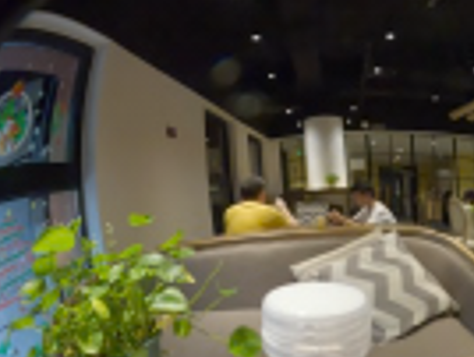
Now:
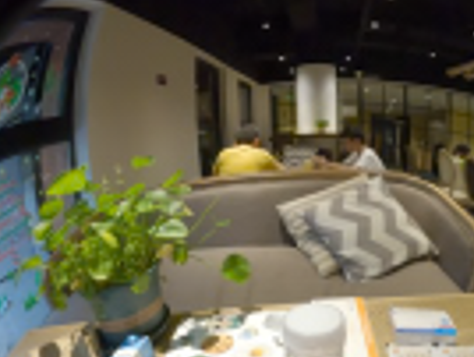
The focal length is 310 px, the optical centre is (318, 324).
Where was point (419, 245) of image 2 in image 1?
[439, 302]
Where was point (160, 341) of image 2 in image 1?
out of view
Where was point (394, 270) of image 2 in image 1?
[414, 330]
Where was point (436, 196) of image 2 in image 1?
[453, 248]
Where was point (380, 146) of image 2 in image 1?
[390, 199]
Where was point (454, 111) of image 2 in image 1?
[460, 156]
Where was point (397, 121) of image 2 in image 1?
[405, 171]
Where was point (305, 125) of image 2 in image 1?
[316, 180]
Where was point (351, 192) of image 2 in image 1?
[366, 250]
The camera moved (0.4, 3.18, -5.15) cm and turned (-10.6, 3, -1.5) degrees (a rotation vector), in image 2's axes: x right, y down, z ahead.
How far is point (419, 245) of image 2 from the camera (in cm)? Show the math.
In image 1: (439, 302)
Lens distortion: too large to triangulate
Estimated depth ≈ 114.0 cm
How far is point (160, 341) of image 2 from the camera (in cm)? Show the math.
In image 1: out of view, so can't triangulate
Estimated depth ≈ 44.6 cm
